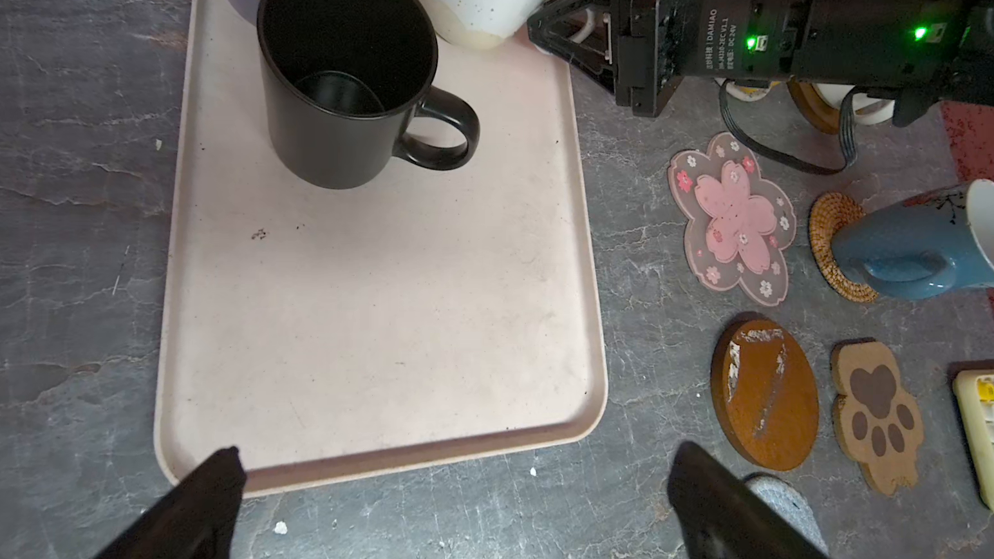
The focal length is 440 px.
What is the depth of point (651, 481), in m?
0.313
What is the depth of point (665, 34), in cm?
23.0
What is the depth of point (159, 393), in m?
0.214
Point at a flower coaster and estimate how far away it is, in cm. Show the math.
Pixel: (732, 219)
Edges: (715, 136), (756, 301)
Size in pixels = sqrt((756 - 715)**2 + (301 - 136)**2) = 170 px
Physical size ~ 14.8 cm
Depth = focal length * physical size / size in pixels = 440 * 14.8 / 170 = 38.3 cm
